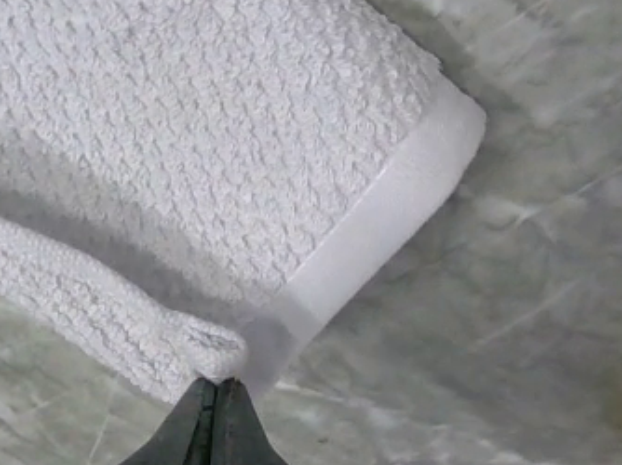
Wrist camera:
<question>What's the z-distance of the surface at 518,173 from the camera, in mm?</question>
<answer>165mm.</answer>
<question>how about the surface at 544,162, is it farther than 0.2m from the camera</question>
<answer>No.</answer>
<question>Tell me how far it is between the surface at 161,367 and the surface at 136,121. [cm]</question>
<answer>6.3cm.</answer>
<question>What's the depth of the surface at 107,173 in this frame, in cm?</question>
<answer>17.0cm.</answer>
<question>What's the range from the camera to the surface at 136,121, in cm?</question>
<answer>16.5cm.</answer>
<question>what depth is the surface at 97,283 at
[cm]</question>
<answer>17.7cm.</answer>
